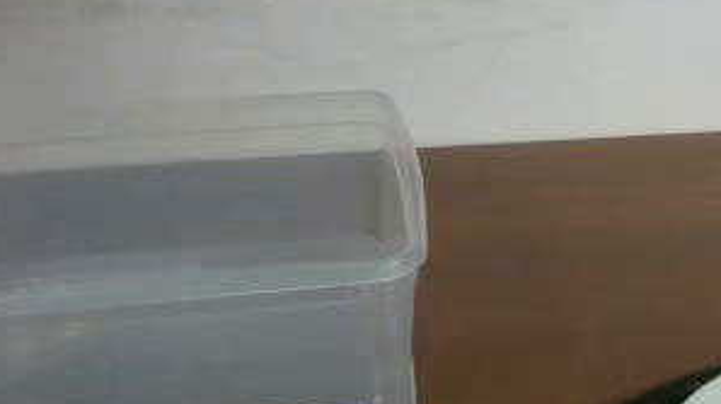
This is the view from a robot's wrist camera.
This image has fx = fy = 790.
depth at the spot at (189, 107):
24 inches
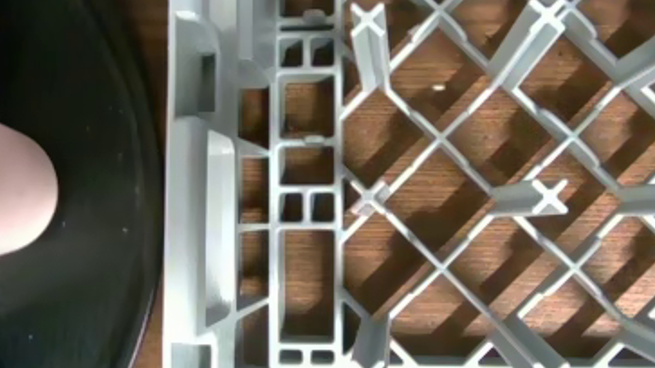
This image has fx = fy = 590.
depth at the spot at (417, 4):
10 inches
